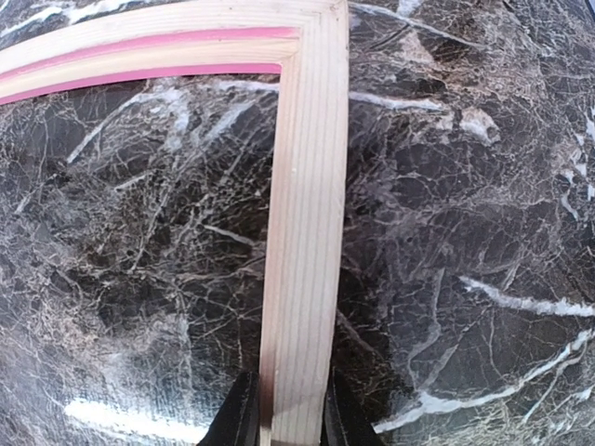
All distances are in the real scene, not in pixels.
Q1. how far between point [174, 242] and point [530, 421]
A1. distance from point [174, 242] to point [530, 421] is roughly 162 millimetres

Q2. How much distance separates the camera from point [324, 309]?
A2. From the viewpoint of this photo, point [324, 309] is 81 millimetres away.

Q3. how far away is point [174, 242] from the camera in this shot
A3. Point [174, 242] lies at roughly 102 millimetres from the camera.

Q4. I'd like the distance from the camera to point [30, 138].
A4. The picture puts point [30, 138] at a depth of 109 millimetres.

